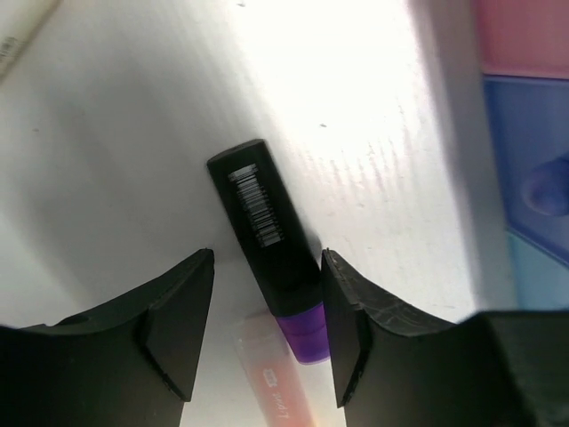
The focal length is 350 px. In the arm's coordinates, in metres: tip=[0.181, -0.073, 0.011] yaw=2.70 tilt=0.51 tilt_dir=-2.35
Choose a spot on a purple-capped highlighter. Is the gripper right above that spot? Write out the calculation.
Purple-capped highlighter: pixel (265, 227)
Spot straight below the gripper: (265, 256)
Error right in the picture ≈ -0.001 m
Error up in the picture ≈ 0.016 m
Picture right, in the arm's axes = (cos(yaw), sin(yaw)) = (cos(2.70), sin(2.70)) = (-0.904, 0.427)
Picture up, in the arm's axes = (-sin(yaw), cos(yaw)) = (-0.427, -0.904)
Move = error right × picture right + error up × picture up = -0.001 × (-0.904, 0.427) + 0.016 × (-0.427, -0.904) = (-0.006, -0.015) m
New position = tip + move = (0.181, -0.073) + (-0.006, -0.015) = (0.175, -0.088) m
Length of the move = √((-0.006)² + (-0.015)²) = 0.016 m
Lined up (within 0.02 m)? 0.016 < 0.02, so yes
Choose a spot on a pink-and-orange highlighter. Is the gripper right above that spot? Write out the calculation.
Pink-and-orange highlighter: pixel (271, 387)
Spot straight below the gripper: (265, 256)
Error right in the picture ≈ 0.003 m
Error up in the picture ≈ -0.085 m
Picture right, in the arm's axes = (cos(yaw), sin(yaw)) = (cos(2.70), sin(2.70)) = (-0.904, 0.427)
Picture up, in the arm's axes = (-sin(yaw), cos(yaw)) = (-0.427, -0.904)
Move = error right × picture right + error up × picture up = 0.003 × (-0.904, 0.427) + (-0.085) × (-0.427, -0.904) = (0.034, 0.078) m
New position = tip + move = (0.181, -0.073) + (0.034, 0.078) = (0.215, 0.005) m
Length of the move = √(0.034² + 0.078²) = 0.085 m
Lined up (within 0.02 m)? 0.085 ≥ 0.02, so no
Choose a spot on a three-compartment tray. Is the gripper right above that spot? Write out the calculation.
Three-compartment tray: pixel (524, 133)
Spot straight below the gripper: (265, 256)
Error right in the picture ≈ 0.095 m
Error up in the picture ≈ 0.052 m
Picture right, in the arm's axes = (cos(yaw), sin(yaw)) = (cos(2.70), sin(2.70)) = (-0.904, 0.427)
Picture up, in the arm's axes = (-sin(yaw), cos(yaw)) = (-0.427, -0.904)
Move = error right × picture right + error up × picture up = 0.095 × (-0.904, 0.427) + 0.052 × (-0.427, -0.904) = (-0.108, -0.006) m
New position = tip + move = (0.181, -0.073) + (-0.108, -0.006) = (0.073, -0.079) m
Length of the move = √((-0.108)² + (-0.006)²) = 0.108 m
Lined up (within 0.02 m)? 0.108 ≥ 0.02, so no
